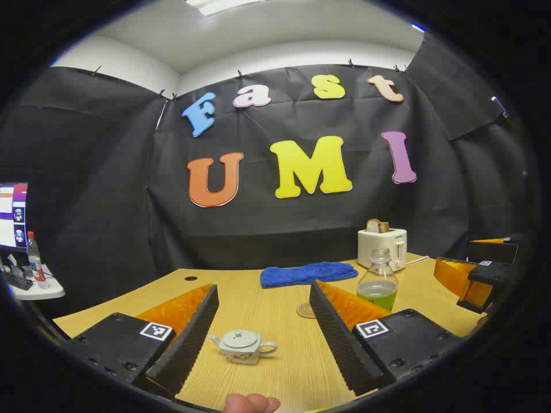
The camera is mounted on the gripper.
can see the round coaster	True.
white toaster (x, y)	<388, 242>
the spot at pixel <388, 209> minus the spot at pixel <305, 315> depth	35 cm.
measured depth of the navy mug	Not in the image.
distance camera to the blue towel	57 cm.
